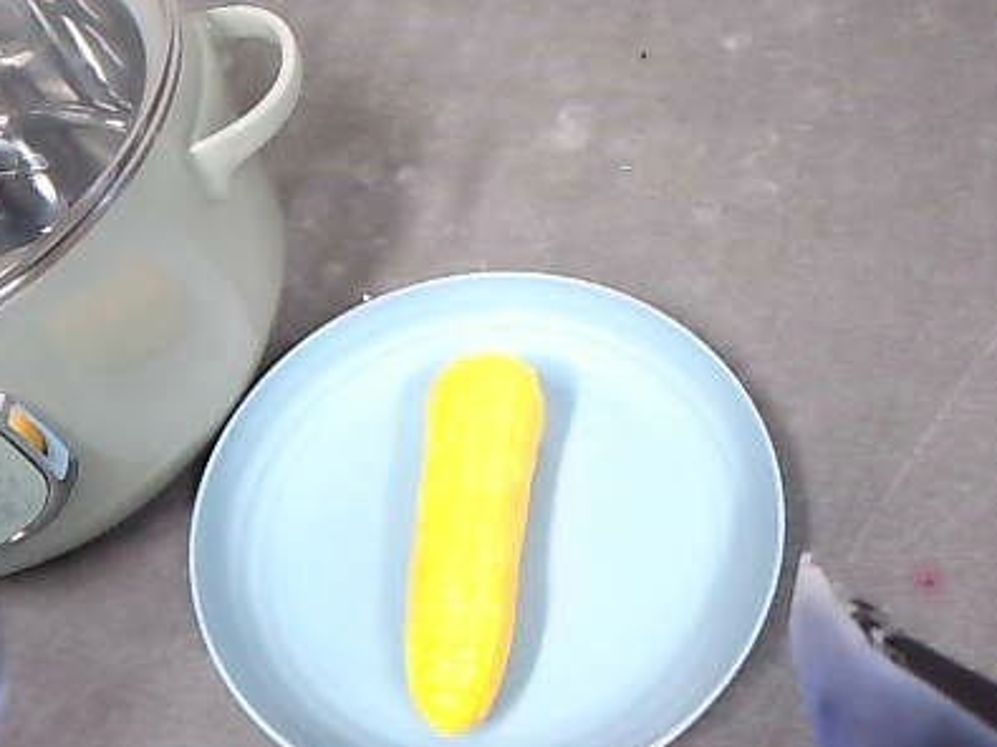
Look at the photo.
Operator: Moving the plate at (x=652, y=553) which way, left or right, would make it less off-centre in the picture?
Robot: Left
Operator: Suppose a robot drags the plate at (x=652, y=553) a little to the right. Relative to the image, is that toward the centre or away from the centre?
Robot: Away from the centre
